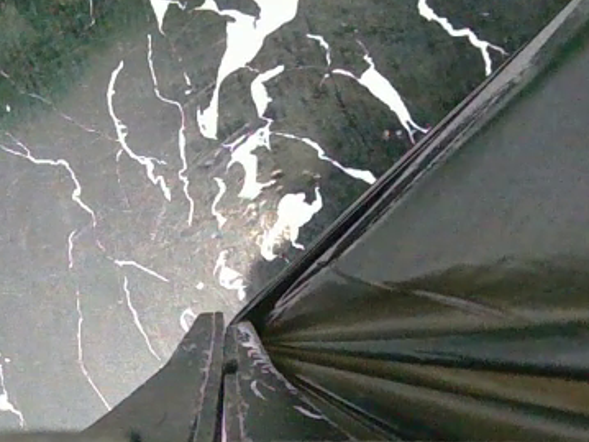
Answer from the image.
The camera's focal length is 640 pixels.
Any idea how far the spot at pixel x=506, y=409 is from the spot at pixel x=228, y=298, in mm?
82
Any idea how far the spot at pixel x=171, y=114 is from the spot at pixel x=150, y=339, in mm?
66
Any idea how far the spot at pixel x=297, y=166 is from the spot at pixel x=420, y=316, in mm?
55
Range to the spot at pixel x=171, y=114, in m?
0.178
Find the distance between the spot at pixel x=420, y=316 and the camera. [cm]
18.4
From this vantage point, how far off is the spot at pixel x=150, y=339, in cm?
18.7
